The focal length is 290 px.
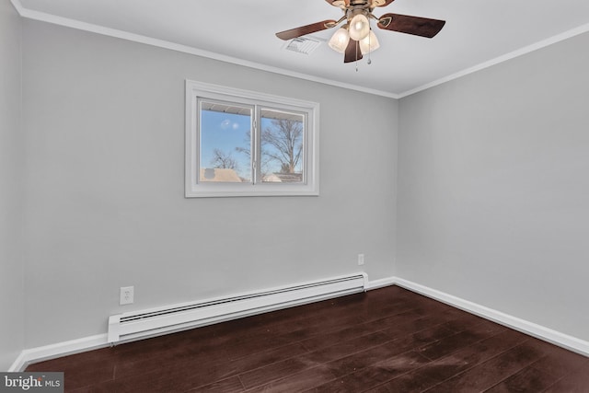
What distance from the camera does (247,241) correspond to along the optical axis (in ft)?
9.25

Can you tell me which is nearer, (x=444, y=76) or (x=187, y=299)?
(x=187, y=299)

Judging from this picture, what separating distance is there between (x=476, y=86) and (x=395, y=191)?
4.71 feet

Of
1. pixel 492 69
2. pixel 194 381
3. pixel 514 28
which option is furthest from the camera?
pixel 492 69

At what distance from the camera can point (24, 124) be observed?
6.57ft

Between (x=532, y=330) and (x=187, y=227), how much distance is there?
3.01 m

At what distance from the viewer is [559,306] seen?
230 cm

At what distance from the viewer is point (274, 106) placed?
297cm

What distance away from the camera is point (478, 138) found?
2.86 m

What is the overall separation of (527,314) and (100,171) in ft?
12.0

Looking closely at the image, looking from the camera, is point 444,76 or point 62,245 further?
point 444,76

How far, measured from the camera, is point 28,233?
2.03 metres

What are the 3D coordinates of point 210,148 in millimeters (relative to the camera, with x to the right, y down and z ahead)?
(-787, -447, 2750)

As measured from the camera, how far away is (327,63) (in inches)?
111

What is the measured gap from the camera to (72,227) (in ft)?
7.06

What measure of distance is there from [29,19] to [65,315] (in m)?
2.08

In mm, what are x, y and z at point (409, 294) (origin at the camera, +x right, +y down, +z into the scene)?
(1309, 1125, 3363)

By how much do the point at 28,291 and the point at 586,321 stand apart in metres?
4.00

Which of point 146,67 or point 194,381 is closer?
point 194,381

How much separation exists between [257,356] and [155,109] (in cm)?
207

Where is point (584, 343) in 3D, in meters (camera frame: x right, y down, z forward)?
(2.13, 1.08, 2.16)

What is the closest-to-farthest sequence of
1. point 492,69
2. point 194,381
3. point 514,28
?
point 194,381 → point 514,28 → point 492,69

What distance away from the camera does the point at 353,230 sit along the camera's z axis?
3.45 m
